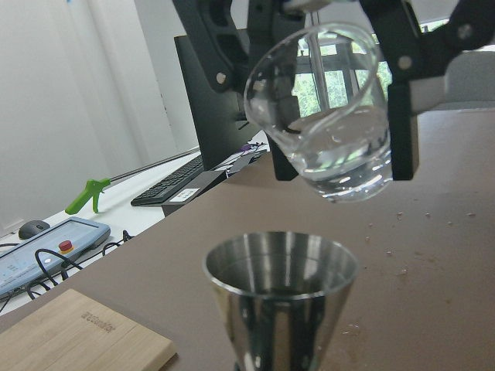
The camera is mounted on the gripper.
range to the jigger at 282,284: 14.3 centimeters
the cup at 315,97 - width: 4.6 centimeters
distance from camera to the cup at 315,97: 12.6 centimeters
approx. length of the cup at 315,97: 6.7 centimeters
the cup at 315,97 / the jigger at 282,284 distance: 7.3 centimeters
